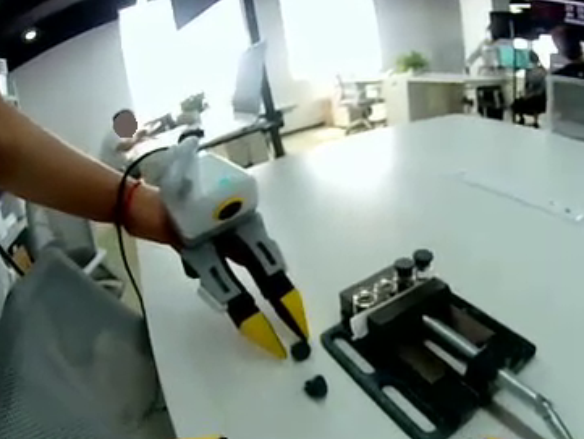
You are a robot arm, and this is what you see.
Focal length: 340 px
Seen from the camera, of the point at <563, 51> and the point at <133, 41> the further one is the point at <133, 41>.
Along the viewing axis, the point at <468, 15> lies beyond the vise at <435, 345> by 4.22 m.
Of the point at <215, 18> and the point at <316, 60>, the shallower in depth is the point at <215, 18>.
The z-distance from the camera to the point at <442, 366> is 0.22 m.
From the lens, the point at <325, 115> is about 4.97 m away.
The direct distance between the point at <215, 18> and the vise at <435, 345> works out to 4.72 m.
